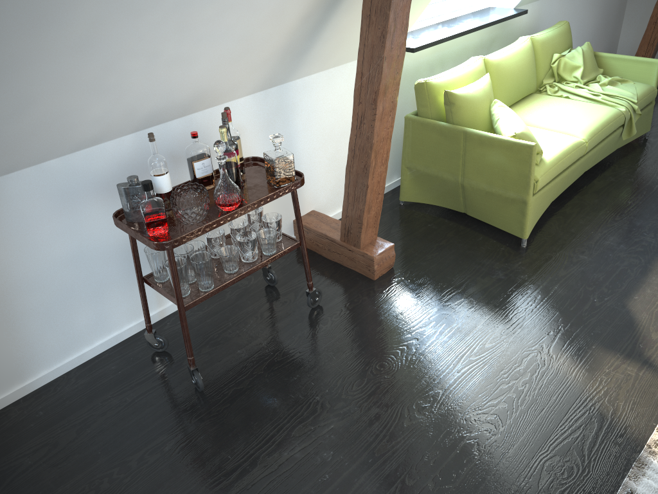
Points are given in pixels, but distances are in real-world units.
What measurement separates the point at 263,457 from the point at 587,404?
1289mm

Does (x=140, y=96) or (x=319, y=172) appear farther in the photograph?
(x=319, y=172)

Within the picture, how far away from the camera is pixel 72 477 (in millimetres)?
2099

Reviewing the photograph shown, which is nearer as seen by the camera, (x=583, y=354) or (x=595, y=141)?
(x=583, y=354)

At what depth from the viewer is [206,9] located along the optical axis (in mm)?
2013

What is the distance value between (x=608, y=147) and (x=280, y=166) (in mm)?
2664

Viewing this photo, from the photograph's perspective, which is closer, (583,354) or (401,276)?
(583,354)

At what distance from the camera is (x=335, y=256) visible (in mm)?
3202

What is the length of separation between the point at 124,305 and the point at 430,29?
105 inches

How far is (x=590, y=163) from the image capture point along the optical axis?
12.5 feet

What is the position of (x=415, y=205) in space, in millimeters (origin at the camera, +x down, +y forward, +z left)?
(-273, 3756, -570)

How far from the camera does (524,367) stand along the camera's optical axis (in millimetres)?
2454

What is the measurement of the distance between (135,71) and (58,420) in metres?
1.43

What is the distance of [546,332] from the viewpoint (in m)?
2.63

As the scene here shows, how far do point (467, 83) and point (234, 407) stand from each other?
2.40 metres

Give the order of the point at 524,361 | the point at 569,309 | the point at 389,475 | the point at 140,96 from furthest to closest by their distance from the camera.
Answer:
the point at 569,309, the point at 524,361, the point at 140,96, the point at 389,475

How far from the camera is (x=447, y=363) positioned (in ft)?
8.19

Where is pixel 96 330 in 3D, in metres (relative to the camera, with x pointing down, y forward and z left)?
(0.38, 2.63, 1.07)

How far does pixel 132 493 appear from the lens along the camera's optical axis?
2.03 m

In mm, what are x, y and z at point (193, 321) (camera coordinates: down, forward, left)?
(370, 2842, 678)

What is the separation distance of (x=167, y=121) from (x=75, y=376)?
121cm

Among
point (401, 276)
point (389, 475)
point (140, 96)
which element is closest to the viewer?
point (389, 475)

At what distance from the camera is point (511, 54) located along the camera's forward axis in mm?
3887
